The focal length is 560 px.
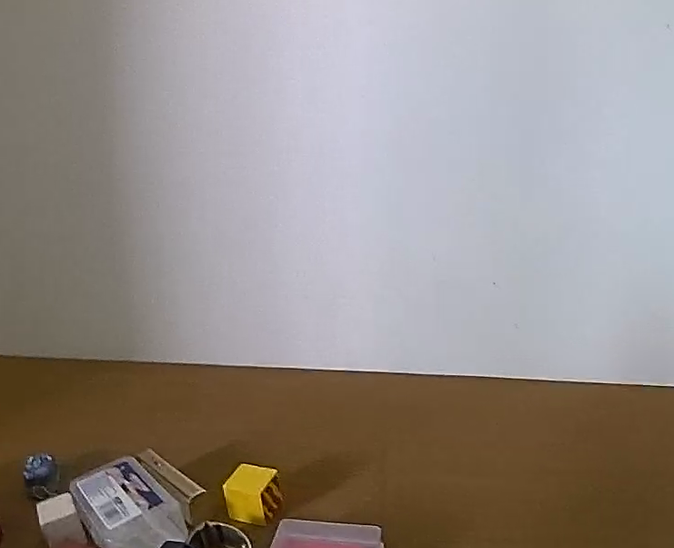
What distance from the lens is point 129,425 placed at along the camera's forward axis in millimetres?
496

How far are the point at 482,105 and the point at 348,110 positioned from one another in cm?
12.7

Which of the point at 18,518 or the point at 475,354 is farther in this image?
the point at 475,354

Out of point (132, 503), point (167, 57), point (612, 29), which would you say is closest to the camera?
point (132, 503)

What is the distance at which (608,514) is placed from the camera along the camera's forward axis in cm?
33.5

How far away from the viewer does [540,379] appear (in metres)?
0.551

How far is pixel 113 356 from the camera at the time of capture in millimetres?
666

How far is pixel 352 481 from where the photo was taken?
1.314ft

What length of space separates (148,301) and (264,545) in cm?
38.1

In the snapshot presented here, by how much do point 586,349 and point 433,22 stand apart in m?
0.368

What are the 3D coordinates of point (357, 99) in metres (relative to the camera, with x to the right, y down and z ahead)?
(0.015, -0.171, 0.532)

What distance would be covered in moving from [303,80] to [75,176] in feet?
0.976

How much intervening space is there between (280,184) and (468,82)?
210 mm

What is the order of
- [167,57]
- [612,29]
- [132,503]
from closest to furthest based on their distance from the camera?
[132,503]
[612,29]
[167,57]

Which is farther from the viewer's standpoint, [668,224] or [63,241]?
[63,241]

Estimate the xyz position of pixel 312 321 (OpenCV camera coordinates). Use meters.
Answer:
(-0.026, 0.050, 0.600)

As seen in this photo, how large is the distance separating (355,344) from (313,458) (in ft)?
0.602

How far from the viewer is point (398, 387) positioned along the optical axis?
548 millimetres

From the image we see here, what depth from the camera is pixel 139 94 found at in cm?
57.7

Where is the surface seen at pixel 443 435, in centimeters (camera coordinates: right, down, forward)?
(9.0, 13.7, 45.7)

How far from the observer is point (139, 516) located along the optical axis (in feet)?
1.034

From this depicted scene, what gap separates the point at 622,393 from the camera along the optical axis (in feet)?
1.674

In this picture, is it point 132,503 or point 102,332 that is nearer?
point 132,503
